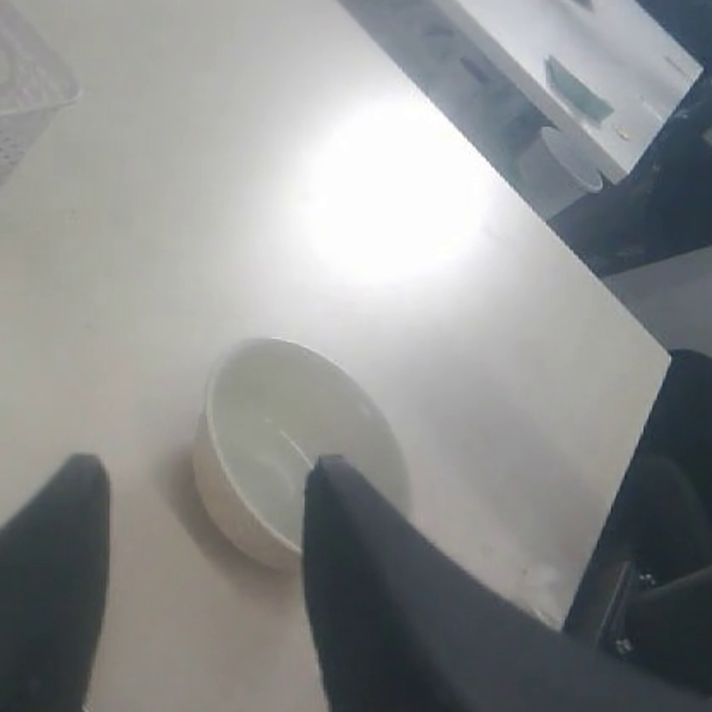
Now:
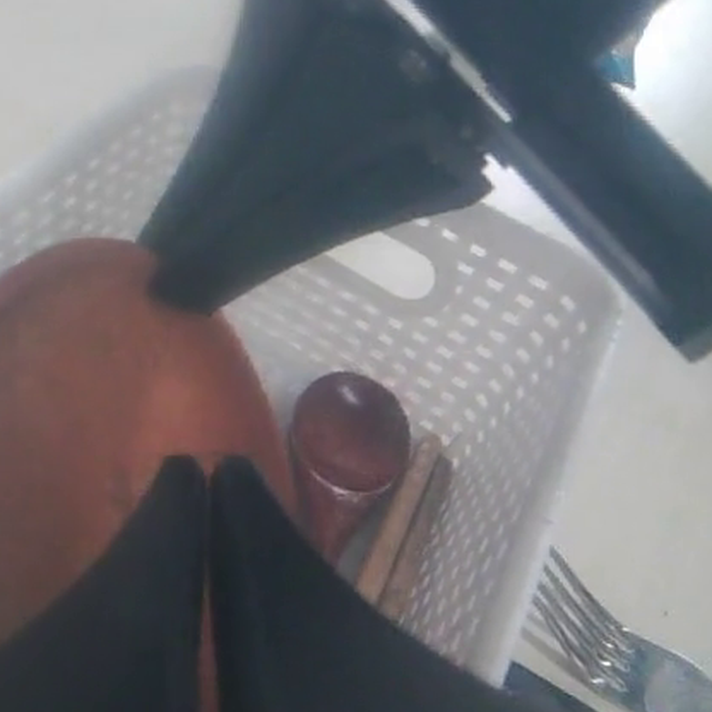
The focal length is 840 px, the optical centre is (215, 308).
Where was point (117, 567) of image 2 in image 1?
on the gripper
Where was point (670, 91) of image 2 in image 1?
[282, 226]
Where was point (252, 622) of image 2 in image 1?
on the gripper
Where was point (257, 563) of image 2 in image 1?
on the gripper
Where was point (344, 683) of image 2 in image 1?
on the gripper
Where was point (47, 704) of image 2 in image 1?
on the gripper
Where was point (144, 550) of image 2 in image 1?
on the gripper
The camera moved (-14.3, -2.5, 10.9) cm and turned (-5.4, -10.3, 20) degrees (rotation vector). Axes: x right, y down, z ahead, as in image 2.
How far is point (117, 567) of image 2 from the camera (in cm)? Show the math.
In image 1: it moves with the camera, so can't triangulate
Estimated depth: about 8.3 cm
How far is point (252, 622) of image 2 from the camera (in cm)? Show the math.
In image 1: it moves with the camera, so can't triangulate
Estimated depth: about 7.3 cm
